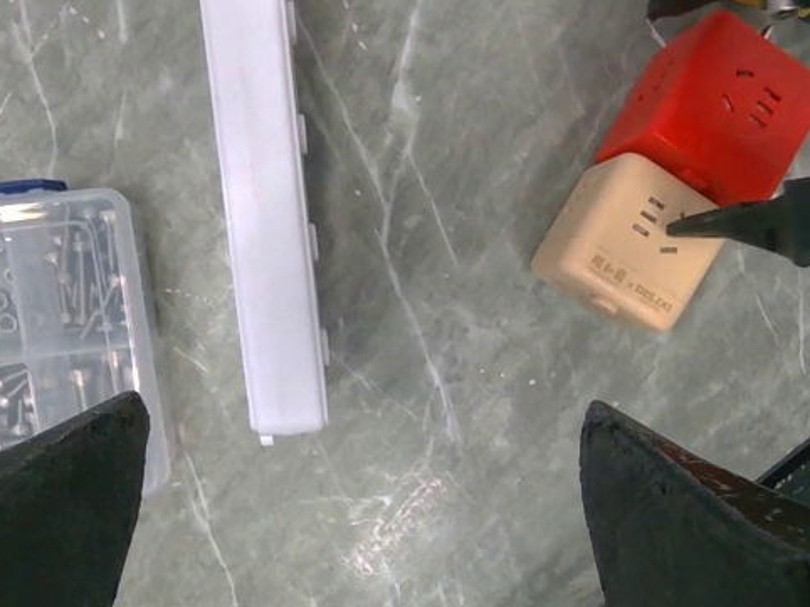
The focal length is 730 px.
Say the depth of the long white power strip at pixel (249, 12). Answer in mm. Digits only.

257

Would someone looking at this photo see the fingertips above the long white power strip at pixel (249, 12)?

no

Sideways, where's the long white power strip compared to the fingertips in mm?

47 left

